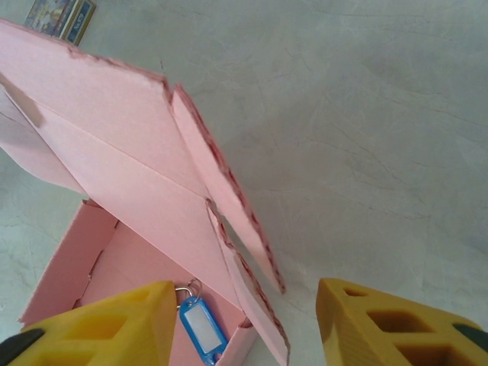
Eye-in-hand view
**To move the paper box at [117, 137] toward the middle of the image, do I slide it left or right?**
right

**If the image were flipped top to bottom before planning, on which side, right or left, would the paper box at [117, 137] appear?**
left

